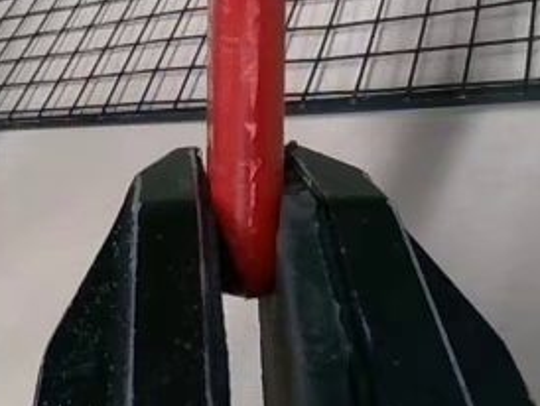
* **distance camera to the spot at pixel x=263, y=188:** 82 mm
* **depth reading for the spot at pixel x=280, y=2:** 78 mm
* **sensor-to-spot at pixel x=458, y=294 distance:** 73 mm
* **camera distance the spot at pixel x=28, y=290 minus the spot at pixel x=464, y=237:** 41 mm
* **real distance the spot at pixel x=280, y=2 to the spot at pixel x=28, y=290:** 146 mm
